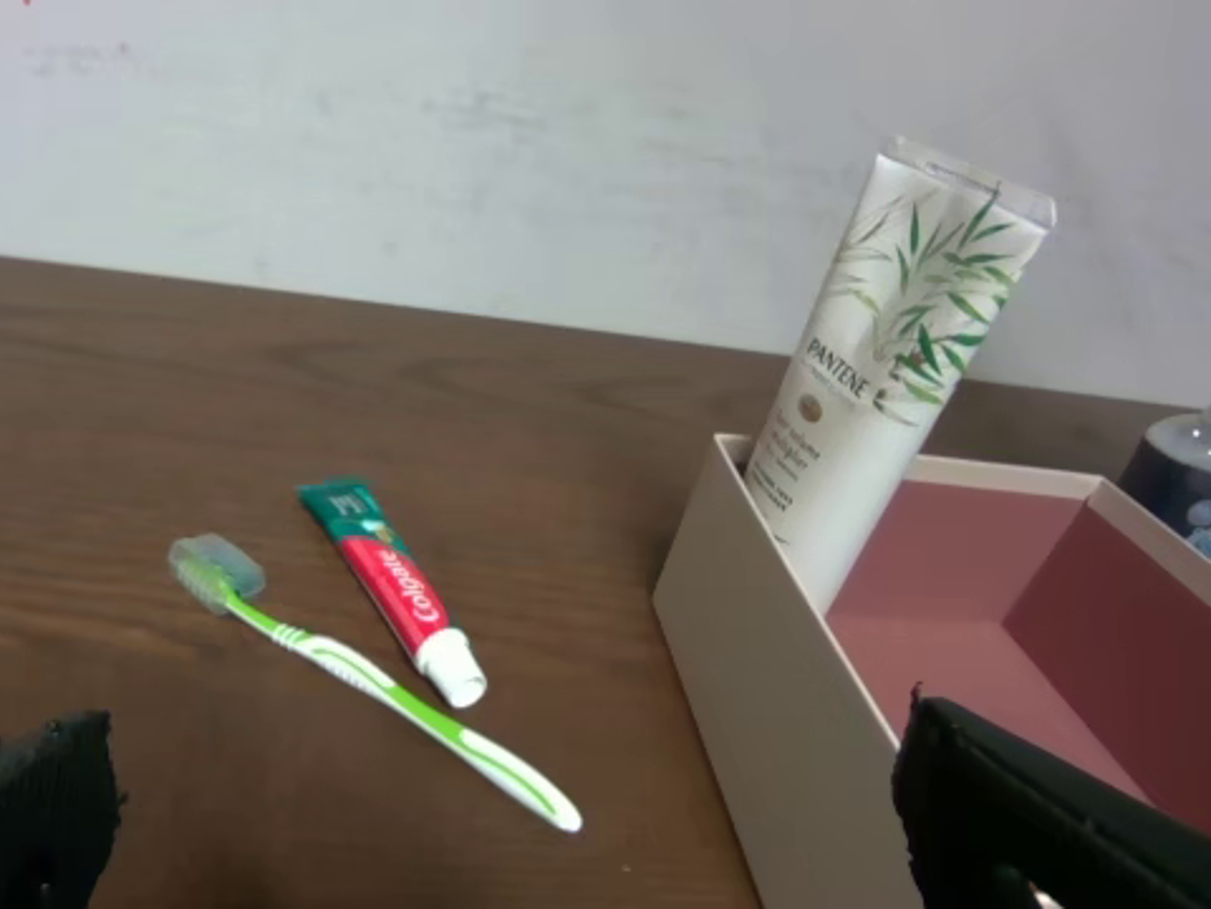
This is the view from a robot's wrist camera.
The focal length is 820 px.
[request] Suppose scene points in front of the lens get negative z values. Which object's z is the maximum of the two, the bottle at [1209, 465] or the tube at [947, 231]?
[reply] the tube
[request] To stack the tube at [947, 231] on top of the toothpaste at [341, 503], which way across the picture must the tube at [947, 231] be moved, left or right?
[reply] left
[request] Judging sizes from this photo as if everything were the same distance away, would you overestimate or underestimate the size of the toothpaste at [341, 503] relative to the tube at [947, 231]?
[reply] underestimate
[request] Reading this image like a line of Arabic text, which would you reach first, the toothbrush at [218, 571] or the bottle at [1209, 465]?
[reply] the bottle
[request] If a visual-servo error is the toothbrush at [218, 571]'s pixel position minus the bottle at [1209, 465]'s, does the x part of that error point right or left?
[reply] left
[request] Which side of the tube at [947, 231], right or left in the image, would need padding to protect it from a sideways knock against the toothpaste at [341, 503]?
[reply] left
